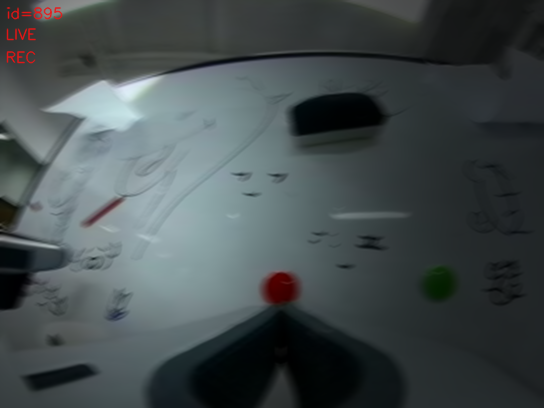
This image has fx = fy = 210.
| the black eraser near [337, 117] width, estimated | 6 centimeters. |
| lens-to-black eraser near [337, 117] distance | 24 centimeters. |
